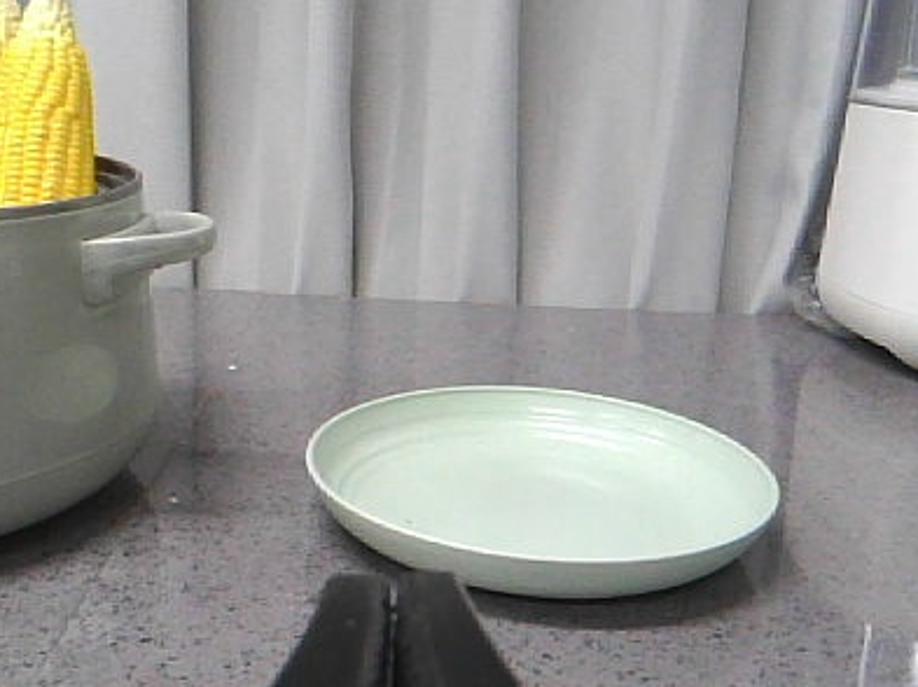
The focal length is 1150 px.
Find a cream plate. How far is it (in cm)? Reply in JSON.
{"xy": [519, 489], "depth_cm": 52.1}
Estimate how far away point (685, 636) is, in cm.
41.5
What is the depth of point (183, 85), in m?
0.851
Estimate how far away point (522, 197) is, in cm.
88.8
